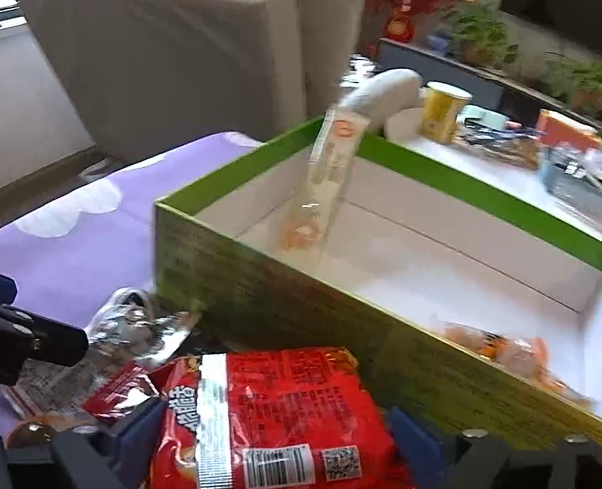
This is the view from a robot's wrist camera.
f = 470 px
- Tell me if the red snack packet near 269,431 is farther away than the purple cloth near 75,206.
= no
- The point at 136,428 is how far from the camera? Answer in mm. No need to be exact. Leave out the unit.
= 103
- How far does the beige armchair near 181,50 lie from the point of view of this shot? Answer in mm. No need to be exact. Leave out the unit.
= 601
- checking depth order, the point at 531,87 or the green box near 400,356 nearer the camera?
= green box near 400,356
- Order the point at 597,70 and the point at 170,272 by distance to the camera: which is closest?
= point at 170,272
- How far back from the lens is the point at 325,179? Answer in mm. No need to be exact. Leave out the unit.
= 338
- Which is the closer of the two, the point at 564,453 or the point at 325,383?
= point at 564,453
